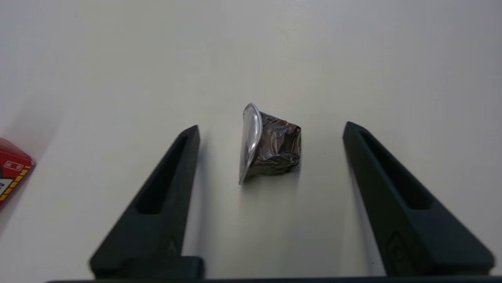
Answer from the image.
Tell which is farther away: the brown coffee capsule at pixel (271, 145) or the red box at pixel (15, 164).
The red box.
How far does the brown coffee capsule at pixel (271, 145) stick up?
Approximately 3 cm.
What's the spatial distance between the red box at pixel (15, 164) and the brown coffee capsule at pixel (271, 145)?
Approximately 13 cm.
